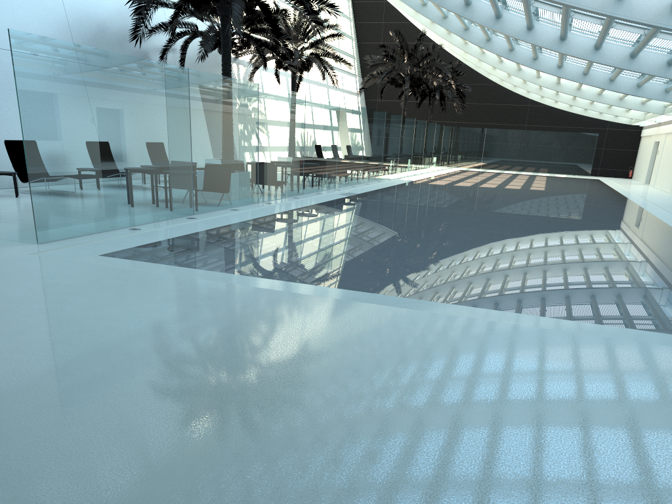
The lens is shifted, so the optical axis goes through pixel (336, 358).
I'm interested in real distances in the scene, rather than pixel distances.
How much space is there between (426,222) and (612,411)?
9341 mm

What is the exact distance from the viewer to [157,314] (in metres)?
5.29

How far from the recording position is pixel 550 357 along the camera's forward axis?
475 centimetres

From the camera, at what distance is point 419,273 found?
772cm

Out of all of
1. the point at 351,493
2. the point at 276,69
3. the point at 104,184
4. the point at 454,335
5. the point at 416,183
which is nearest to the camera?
the point at 351,493

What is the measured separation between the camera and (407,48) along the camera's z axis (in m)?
28.7

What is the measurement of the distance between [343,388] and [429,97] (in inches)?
1230

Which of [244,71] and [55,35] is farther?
[244,71]

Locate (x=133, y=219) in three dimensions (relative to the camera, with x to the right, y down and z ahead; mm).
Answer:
(-3460, -2375, 9778)

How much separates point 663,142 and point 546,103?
10.5 metres

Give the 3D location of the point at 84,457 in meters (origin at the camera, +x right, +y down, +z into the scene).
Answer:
(-1.30, 0.51, 2.97)

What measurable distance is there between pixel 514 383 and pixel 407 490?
5.64ft

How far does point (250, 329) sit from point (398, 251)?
4.68 m

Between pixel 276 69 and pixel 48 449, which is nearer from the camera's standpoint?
pixel 48 449

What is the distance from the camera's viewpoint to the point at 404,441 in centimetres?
330

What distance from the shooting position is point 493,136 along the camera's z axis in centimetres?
3859

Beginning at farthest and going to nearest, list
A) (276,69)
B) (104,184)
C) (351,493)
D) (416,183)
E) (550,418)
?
(276,69)
(416,183)
(104,184)
(550,418)
(351,493)

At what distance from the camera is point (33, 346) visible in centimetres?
438

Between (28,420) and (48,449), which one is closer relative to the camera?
(48,449)

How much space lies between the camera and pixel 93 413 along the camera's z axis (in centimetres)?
342

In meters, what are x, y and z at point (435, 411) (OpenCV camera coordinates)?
(0.64, 0.34, 3.68)

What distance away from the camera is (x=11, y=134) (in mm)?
14296

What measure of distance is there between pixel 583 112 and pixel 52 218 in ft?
124
